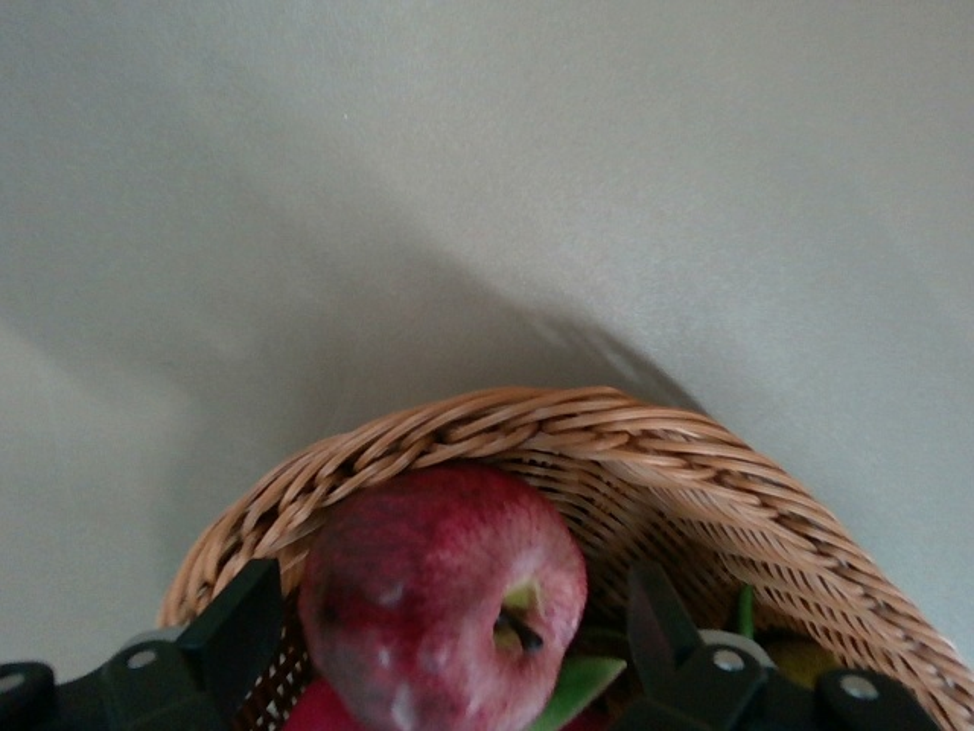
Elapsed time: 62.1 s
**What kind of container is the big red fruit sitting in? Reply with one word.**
Basket

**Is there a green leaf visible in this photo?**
Yes, there is.

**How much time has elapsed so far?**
The elapsed time is 62.1 seconds.

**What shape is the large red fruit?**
Roughly round

